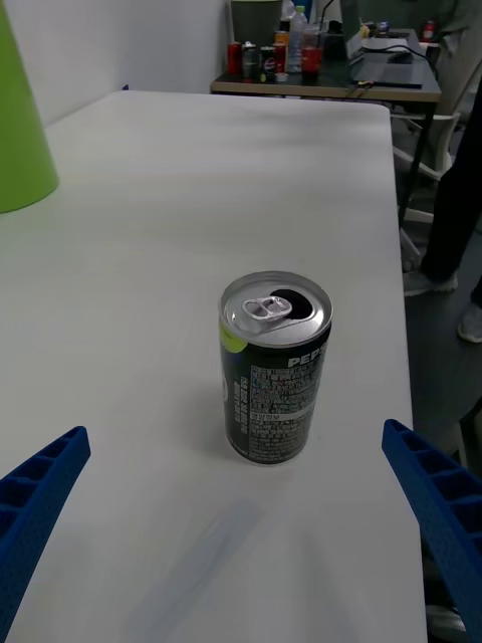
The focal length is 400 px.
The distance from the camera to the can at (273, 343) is 16.5 centimetres.
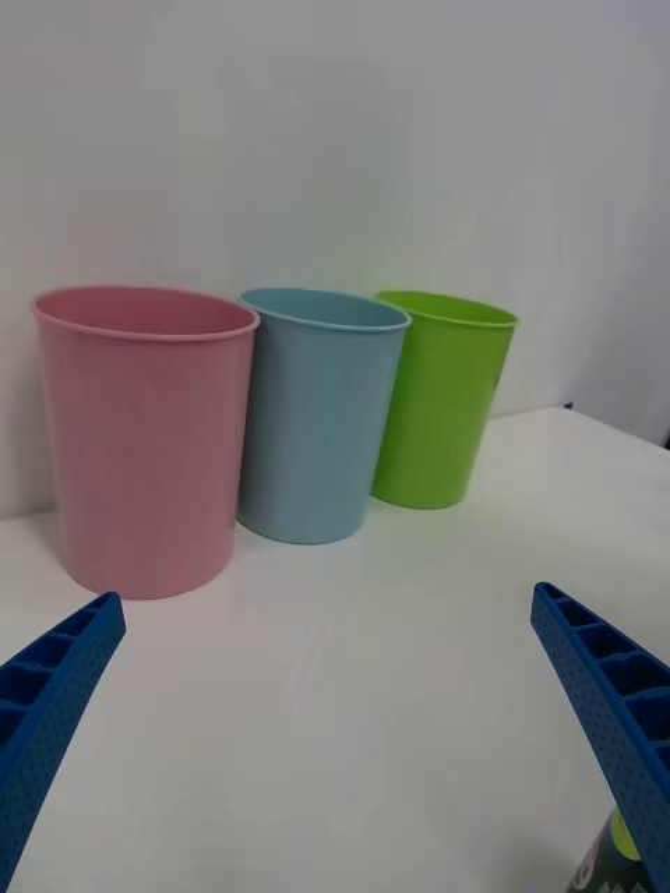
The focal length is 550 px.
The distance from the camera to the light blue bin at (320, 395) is 47.7 centimetres.
